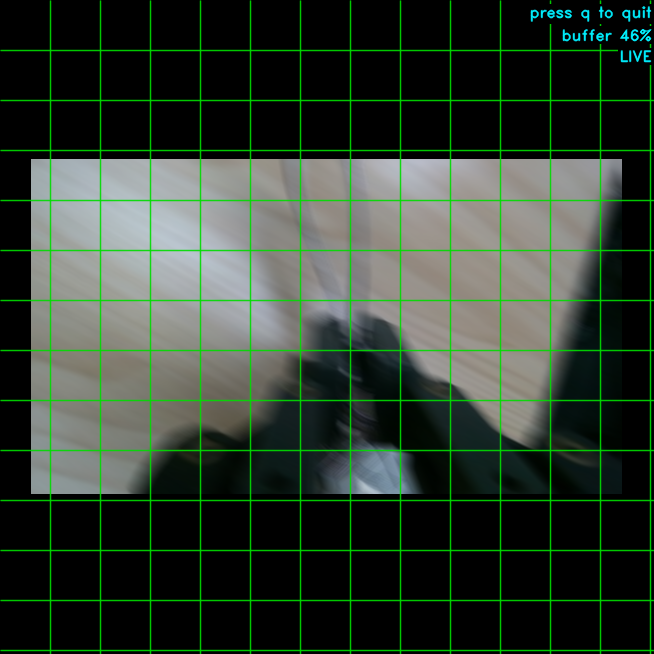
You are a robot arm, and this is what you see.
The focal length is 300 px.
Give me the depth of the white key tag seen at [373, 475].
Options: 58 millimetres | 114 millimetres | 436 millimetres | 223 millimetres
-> 114 millimetres
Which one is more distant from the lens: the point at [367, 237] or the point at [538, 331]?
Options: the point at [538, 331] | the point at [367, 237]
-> the point at [538, 331]
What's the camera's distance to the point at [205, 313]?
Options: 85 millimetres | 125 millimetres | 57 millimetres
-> 125 millimetres
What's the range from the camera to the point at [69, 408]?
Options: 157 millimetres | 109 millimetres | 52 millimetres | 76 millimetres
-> 109 millimetres
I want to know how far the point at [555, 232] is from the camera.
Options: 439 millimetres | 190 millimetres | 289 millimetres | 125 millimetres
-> 190 millimetres
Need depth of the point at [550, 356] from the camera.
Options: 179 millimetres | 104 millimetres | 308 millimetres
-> 179 millimetres
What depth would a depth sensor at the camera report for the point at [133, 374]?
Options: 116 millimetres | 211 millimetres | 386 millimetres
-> 116 millimetres
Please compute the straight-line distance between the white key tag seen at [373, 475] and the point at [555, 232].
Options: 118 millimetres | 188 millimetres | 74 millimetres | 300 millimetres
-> 188 millimetres
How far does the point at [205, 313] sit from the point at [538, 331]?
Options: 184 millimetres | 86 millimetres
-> 184 millimetres
